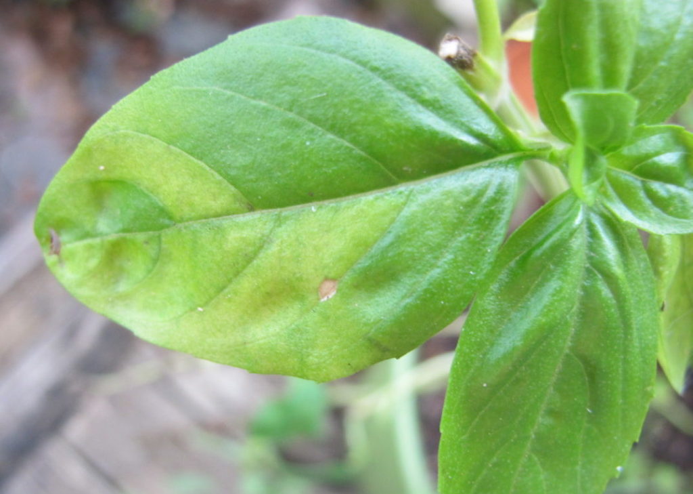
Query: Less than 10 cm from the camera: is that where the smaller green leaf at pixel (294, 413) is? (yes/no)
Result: no
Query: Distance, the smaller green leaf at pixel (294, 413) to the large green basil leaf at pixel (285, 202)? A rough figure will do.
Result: 13 cm
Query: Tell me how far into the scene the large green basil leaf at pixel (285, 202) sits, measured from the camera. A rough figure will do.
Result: 11 cm
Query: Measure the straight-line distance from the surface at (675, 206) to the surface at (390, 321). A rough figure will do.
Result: 4 cm
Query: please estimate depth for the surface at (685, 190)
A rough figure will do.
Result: 11 cm
